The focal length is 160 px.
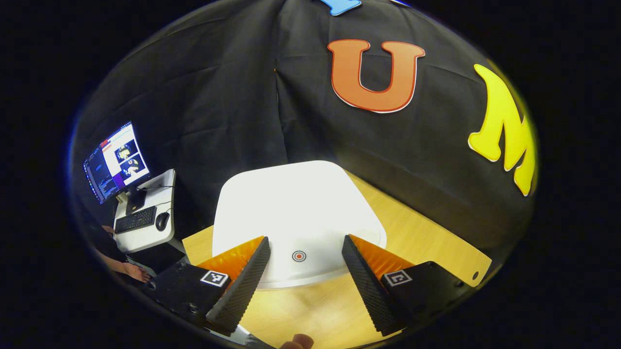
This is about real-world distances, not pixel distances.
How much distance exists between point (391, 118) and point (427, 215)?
1.255ft

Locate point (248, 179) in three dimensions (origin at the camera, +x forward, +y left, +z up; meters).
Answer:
(0.230, 0.096, -0.009)

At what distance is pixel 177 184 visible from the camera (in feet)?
2.147

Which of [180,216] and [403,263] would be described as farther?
[180,216]

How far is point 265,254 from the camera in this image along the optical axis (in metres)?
0.123

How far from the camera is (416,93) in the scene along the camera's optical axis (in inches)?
10.36

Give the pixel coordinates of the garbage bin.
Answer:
(291, 279)

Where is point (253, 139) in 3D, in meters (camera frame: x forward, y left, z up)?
(0.685, 0.268, 0.189)

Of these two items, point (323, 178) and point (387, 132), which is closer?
point (323, 178)

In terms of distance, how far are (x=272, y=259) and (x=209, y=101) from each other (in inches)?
28.14

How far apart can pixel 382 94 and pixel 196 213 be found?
1.196 metres

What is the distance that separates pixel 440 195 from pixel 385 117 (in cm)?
29.5

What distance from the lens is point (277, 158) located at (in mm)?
783

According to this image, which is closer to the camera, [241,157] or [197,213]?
[241,157]

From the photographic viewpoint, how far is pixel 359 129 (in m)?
0.434

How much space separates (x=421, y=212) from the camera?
0.422 metres

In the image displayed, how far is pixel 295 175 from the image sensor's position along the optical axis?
0.777 ft

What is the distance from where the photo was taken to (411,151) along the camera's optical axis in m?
0.346
